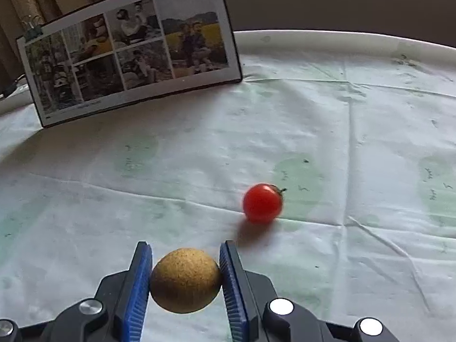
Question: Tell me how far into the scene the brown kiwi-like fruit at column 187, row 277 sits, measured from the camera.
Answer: The distance from the camera to the brown kiwi-like fruit at column 187, row 277 is 10.7 centimetres.

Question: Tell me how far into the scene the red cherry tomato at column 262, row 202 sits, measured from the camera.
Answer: The distance from the camera to the red cherry tomato at column 262, row 202 is 18.8 centimetres.

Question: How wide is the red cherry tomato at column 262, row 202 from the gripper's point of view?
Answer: To fit around the red cherry tomato at column 262, row 202, the fingers should spread 2.6 centimetres.

